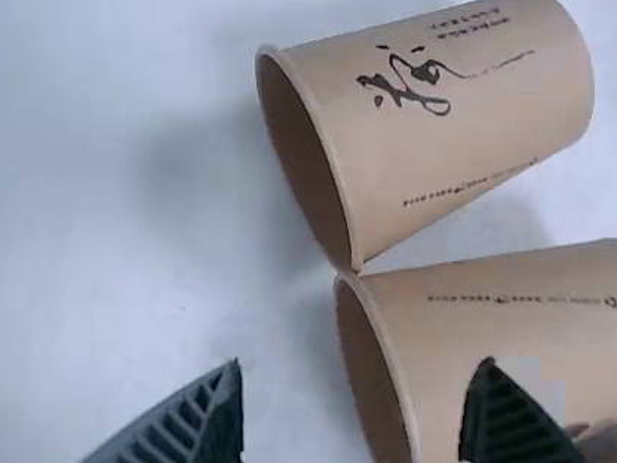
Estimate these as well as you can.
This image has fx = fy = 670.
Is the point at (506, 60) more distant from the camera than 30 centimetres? no
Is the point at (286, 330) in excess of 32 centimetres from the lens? no
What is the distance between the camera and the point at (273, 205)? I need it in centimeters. 25.2 centimetres
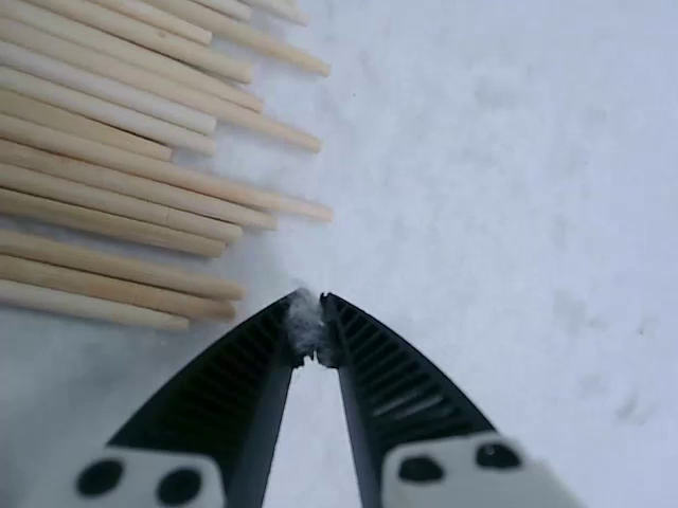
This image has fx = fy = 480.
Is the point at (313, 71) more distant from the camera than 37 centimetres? no
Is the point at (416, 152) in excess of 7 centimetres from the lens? yes
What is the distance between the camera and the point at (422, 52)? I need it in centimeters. 17.1 centimetres
